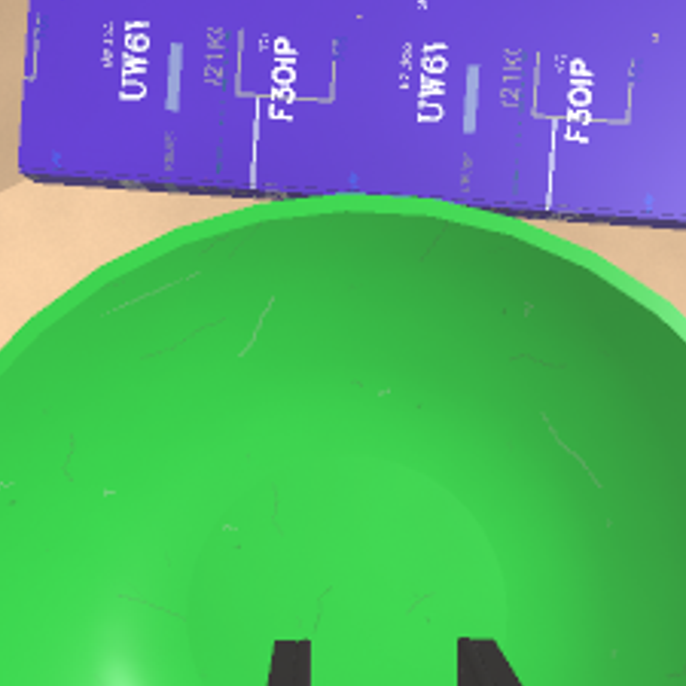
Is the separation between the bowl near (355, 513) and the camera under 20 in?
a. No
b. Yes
b
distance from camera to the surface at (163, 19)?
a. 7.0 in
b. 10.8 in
a
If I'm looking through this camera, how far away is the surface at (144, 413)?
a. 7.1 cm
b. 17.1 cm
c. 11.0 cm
b
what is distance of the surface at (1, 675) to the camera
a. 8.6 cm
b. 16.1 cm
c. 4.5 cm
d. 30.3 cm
b
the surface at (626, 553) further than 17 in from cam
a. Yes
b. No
b
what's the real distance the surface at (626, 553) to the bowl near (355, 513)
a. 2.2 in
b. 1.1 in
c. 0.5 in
a
